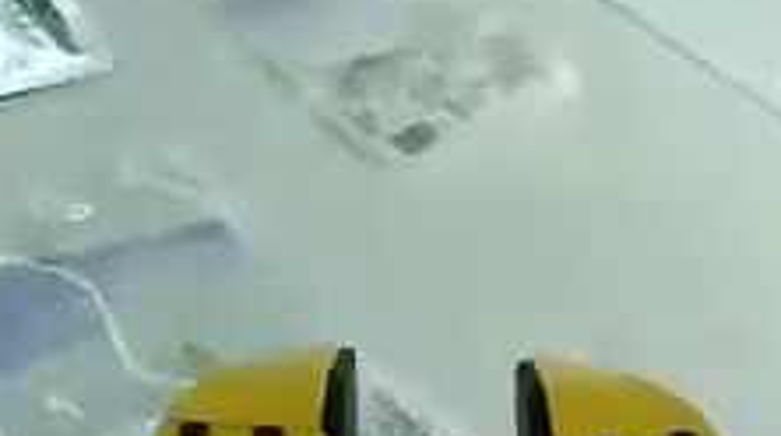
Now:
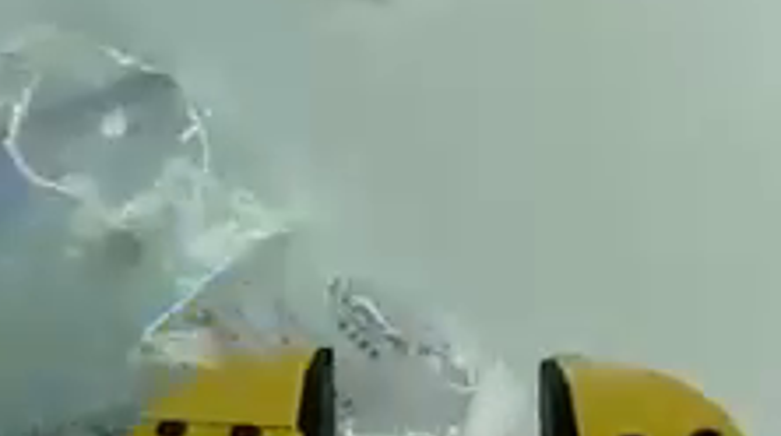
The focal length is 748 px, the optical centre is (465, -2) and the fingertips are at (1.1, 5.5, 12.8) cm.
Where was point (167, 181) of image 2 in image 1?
[219, 319]
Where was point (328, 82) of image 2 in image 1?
[350, 243]
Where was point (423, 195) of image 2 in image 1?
[432, 333]
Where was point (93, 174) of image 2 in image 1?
[153, 307]
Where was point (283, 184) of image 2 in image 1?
[315, 326]
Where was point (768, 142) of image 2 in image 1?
[710, 305]
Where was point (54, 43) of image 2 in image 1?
[113, 188]
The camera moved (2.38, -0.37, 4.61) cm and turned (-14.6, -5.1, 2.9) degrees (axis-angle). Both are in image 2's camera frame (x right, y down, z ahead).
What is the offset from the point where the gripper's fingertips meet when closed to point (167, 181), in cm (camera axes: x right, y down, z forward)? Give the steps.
Match in image 1: (219, 319)
Lens distortion: noticeable, but triangulation still works here
Without the rotation = (219, 319) rotated by (14.6, 5.1, -2.9) degrees = (316, 116)
Disparity in x = 316 - 167 = 149 px
Pixels from centre = 316 - 465 = -149 px
Depth = (focal length · move right - pixels from centre · move ahead) / disparity = (748 · 2.38 - (-149) · 4.61) / 149 = (1780.24 - (-686.89)) / 149 = 2467.13 / 149 = 16.6 cm
Right of the camera ≈ -7.2 cm
Down from the camera ≈ 4.4 cm
From the fingertips = (right, down, depth) - fingertips = (-7.2, 4.4, 16.6) - (1.1, 5.5, 12.8) = (-8.3, -1.1, 3.8) cm
Is that point where the fingertips would close? no
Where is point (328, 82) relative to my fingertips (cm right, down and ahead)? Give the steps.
Match in image 1: (350, 243)
Lens distortion: small
Without the rotation = (350, 243) rotated by (14.6, 5.1, -2.9) degrees = (429, 46)
Disparity in x = 429 - 328 = 101 px
Pixels from centre = 429 - 465 = -36 px
Depth = (focal length · move right - pixels from centre · move ahead) / disparity = (748 · 2.38 - (-36) · 4.61) / 101 = (1780.24 - (-165.96)) / 101 = 1946.2 / 101 = 19.3 cm
Right of the camera = (x - centre x) · depth / focal length = (328 - 465) · 19.3 / 748 = -3.5 cm
Down from the camera = (y - centre y) · depth / focal length = (82 - (-2)) · 19.3 / 748 = 2.2 cm
From the fingertips = (right, down, depth) - fingertips = (-3.5, 2.2, 19.3) - (1.1, 5.5, 12.8) = (-4.6, -3.3, 6.5) cm
Is that point where the fingertips would close? no
